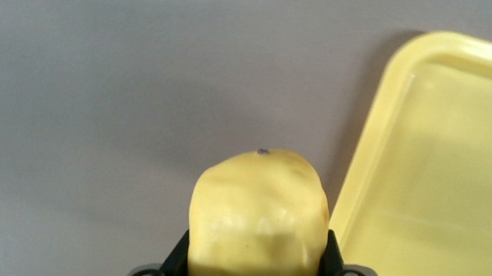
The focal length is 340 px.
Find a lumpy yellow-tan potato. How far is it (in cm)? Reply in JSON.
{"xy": [259, 216], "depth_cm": 12.9}
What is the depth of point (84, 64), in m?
0.320
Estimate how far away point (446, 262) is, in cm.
30.3
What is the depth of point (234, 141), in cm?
31.1
